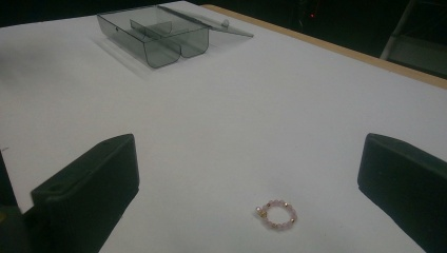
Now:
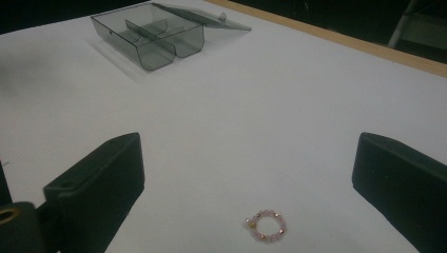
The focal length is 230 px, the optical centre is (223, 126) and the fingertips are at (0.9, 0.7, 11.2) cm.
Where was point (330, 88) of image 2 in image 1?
[332, 92]
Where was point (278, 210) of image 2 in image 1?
[287, 201]
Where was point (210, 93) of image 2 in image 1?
[215, 91]
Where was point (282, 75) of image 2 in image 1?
[285, 78]
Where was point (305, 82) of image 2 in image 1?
[307, 86]
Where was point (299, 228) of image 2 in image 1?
[309, 219]
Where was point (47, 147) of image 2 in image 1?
[48, 135]
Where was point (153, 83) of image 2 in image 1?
[158, 81]
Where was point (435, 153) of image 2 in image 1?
[441, 155]
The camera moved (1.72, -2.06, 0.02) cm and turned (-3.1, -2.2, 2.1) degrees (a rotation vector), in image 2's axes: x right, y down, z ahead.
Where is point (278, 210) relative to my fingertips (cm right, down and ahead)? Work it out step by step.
In image 1: (287, 201)
Lens distortion: small
With the camera's turn undone = (287, 201) rotated by (3.1, 2.2, -2.1) degrees = (298, 186)
Parallax in y = 186 - 210 = -24 px
Pixels from centre = 186 - 126 = 60 px
Depth = (focal length * move down - pixels from centre * move ahead) / parallax = (230 * (-2.06) - 60 * 0.02) / (-24) = (-473.8 - 1.2) / (-24) = -475 / (-24) = 19.8 cm
Right of the camera = (x - centre x) * depth / focal length = (278 - 223) * 19.8 / 230 = 4.7 cm
Down from the camera = (y - centre y) * depth / focal length = (210 - 126) * 19.8 / 230 = 7.2 cm
Offset = (right, down, depth) - fingertips = (4.7, 7.2, 19.8) - (0.9, 0.7, 11.2) = (3.8, 6.5, 8.6) cm
Would the fingertips close on that exact spot? no
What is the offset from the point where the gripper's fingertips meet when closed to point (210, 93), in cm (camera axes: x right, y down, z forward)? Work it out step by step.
In image 1: (215, 91)
Lens distortion: small
With the camera's turn undone = (215, 91) rotated by (3.1, 2.2, -2.1) degrees = (222, 78)
Parallax in y = 78 - 93 = -15 px
Pixels from centre = 78 - 126 = -48 px
Depth = (focal length * move down - pixels from centre * move ahead) / parallax = (230 * (-2.06) - (-48) * 0.02) / (-15) = (-473.8 - (-0.96)) / (-15) = -472.84 / (-15) = 31.5 cm
Right of the camera = (x - centre x) * depth / focal length = (210 - 223) * 31.5 / 230 = -1.8 cm
Down from the camera = (y - centre y) * depth / focal length = (93 - 126) * 31.5 / 230 = -4.5 cm
Offset = (right, down, depth) - fingertips = (-1.8, -4.5, 31.5) - (0.9, 0.7, 11.2) = (-2.7, -5.2, 20.3) cm
Would the fingertips close on that exact spot? no
